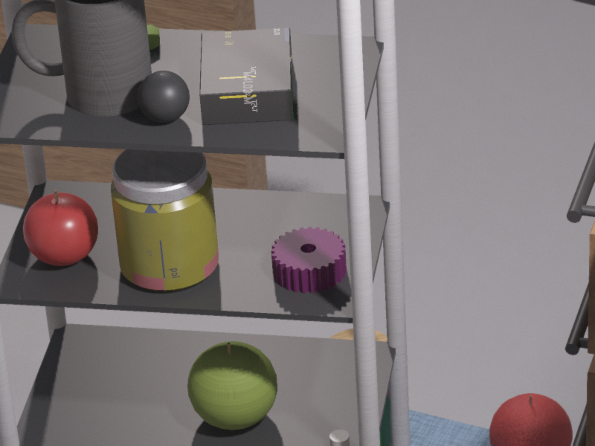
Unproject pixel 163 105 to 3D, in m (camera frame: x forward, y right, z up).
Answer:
(1.861, -0.101, 0.089)

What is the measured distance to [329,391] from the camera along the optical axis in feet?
6.894

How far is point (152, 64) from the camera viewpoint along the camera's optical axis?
1.957m

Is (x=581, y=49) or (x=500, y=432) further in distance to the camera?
(x=581, y=49)

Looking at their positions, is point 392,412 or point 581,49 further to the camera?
point 581,49

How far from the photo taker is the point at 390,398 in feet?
7.162

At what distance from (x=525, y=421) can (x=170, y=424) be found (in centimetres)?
33.5

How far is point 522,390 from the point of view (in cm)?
372.5

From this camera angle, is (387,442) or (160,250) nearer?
(160,250)

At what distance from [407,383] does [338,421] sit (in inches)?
4.95

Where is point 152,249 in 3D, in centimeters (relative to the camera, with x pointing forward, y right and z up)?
(194.0, -11.4, -2.1)

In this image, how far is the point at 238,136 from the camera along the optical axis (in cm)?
186.5

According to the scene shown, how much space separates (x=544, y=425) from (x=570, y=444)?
3.8 cm

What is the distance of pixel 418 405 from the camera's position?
3710 mm

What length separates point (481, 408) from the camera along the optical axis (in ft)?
12.127

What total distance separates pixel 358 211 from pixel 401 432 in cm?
39.7

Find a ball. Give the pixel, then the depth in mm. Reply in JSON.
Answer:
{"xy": [163, 97], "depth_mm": 1860}

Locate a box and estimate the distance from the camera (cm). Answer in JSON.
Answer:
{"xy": [246, 76], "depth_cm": 188.2}

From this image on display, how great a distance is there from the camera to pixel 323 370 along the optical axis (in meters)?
2.125
